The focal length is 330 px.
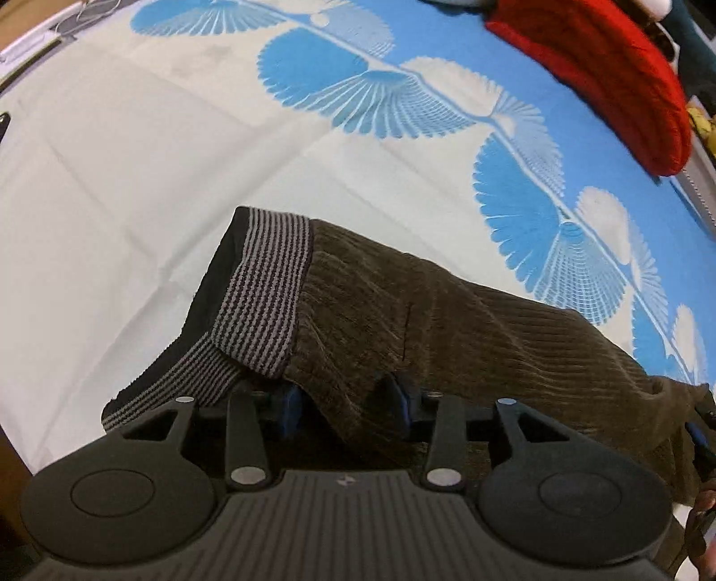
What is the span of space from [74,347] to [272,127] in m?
0.245

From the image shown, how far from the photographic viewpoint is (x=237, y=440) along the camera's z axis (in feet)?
0.232

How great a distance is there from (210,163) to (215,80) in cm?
12.1

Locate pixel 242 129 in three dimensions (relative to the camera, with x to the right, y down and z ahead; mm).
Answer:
(-93, -148, 258)

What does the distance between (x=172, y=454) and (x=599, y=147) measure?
704 mm

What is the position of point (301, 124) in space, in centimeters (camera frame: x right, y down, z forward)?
(-4.3, -15.8, 27.4)

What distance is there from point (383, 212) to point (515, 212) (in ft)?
0.511

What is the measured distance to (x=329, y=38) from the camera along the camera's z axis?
1.096 ft

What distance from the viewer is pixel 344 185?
26.4 cm

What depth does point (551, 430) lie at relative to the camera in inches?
2.83

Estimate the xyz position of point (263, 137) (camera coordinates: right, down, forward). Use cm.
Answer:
(-7.4, -13.8, 26.0)

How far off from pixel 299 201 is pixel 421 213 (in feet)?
0.344

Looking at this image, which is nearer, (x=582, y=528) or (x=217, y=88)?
(x=582, y=528)

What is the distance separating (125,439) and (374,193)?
25.1cm

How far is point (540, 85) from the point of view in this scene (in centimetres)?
43.9

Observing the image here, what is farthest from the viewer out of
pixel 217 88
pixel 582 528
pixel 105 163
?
pixel 217 88

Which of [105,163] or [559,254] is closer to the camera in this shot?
[105,163]

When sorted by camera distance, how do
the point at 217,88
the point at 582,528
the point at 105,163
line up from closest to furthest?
1. the point at 582,528
2. the point at 105,163
3. the point at 217,88

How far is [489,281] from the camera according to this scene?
0.890ft

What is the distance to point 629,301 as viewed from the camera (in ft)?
1.083

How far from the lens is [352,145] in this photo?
0.280 m

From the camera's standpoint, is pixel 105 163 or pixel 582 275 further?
pixel 582 275

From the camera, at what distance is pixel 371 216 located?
26.1 cm
